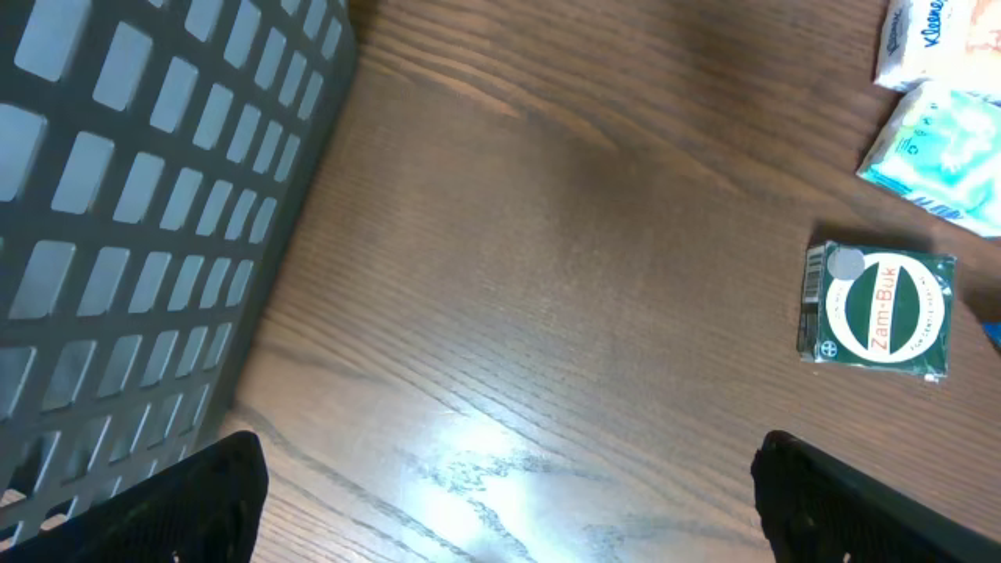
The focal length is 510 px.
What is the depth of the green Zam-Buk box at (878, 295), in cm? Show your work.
True size ≈ 6.0 cm
Endpoints: (870, 366), (884, 249)
Size in pixels = √((884 − 870)² + (366 − 249)²) = 118 px
Distance from the camera = focal length × true size ÷ size in pixels = 510 × 6.0 ÷ 118 = 25.9 cm
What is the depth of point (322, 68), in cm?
27.5
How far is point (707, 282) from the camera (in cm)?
29.1
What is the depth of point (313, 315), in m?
0.321
